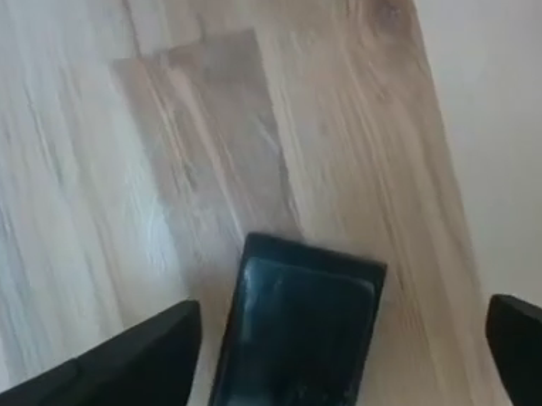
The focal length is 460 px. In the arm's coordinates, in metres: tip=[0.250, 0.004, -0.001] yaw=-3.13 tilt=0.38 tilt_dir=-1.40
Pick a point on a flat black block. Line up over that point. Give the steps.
Flat black block: pixel (294, 357)
Spot straight below the gripper: (350, 313)
Gap right in the picture ≈ -0.014 m
Gap up in the picture ≈ -0.010 m
Picture right, in the arm's axes = (cos(yaw), sin(yaw)) = (cos(-3.13), sin(-3.13)) = (-1.000, -0.012)
Picture up, in the arm's axes = (-sin(yaw), cos(yaw)) = (0.012, -1.000)
Move = gap right · picture right + gap up · picture up = -0.014 · (-1.000, -0.012) + (-0.010) · (0.012, -1.000) = (0.014, 0.010) m
New position = tip + move = (0.250, 0.004) + (0.014, 0.010) = (0.264, 0.014) m
Length of the move = √(0.014² + 0.010²) = 0.017 m
Lined up already (within 0.02 m)? 0.017 < 0.02, so yes
